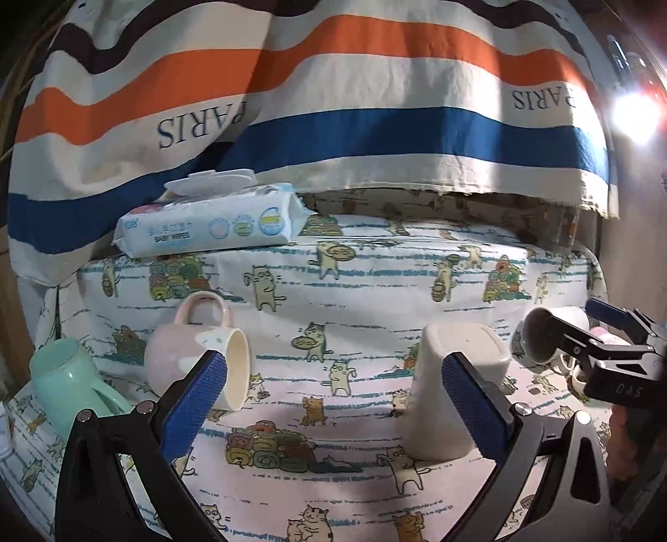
> camera to the point at (138, 259) distance pls
In inches, please. Roughly is fine.
9 inches.
> I want to know how far the point at (459, 124) is from the camera. In inches, please. Roughly is fine.
10 inches.
> How far is the point at (464, 430) from where the picture was taken? In inches, please. Roughly is fine.
6 inches.
